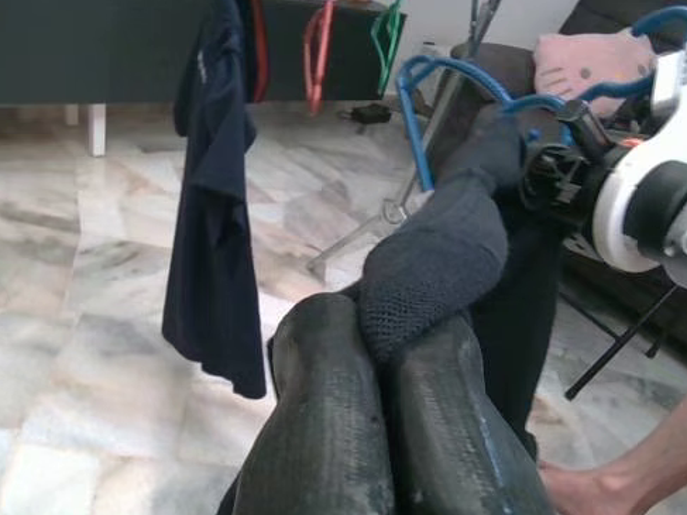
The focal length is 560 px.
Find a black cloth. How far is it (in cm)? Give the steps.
Position in the image: (210, 320)
Edge pixels: (200, 34), (214, 374)
Apparent size = √((214 - 200)² + (374 - 34)²) = 340 px
Actual size ≈ 53.0 cm
Distance from the camera = focal length · actual size / apparent size = 560 · 53.0 / 340 = 87.3 cm
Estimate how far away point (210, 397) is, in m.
1.133
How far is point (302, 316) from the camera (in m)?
0.084
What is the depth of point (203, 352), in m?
0.962
